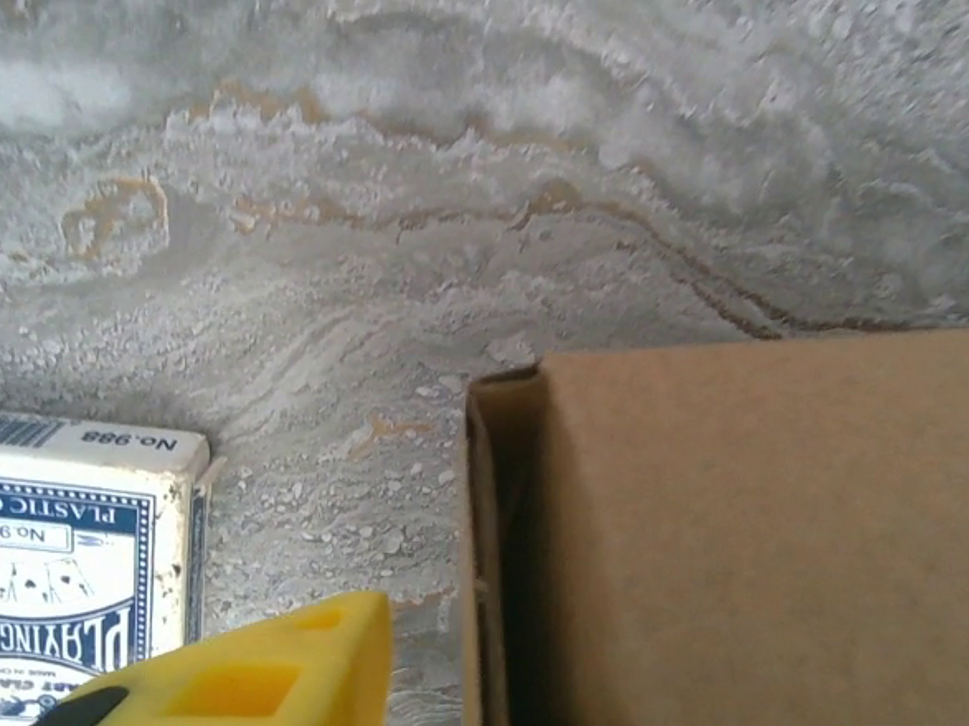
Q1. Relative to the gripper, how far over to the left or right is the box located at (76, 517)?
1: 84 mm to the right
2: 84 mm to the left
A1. 2

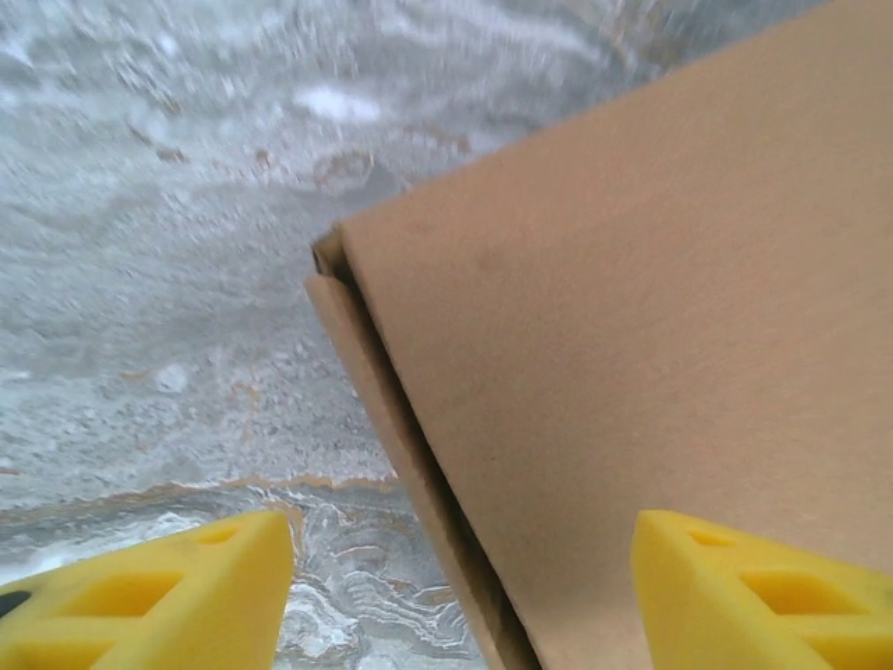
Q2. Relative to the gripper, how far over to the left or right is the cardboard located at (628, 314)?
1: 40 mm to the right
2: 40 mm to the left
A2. 1

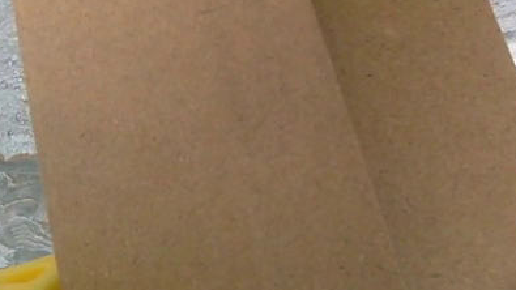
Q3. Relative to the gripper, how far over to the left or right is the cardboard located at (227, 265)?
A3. 13 mm to the left

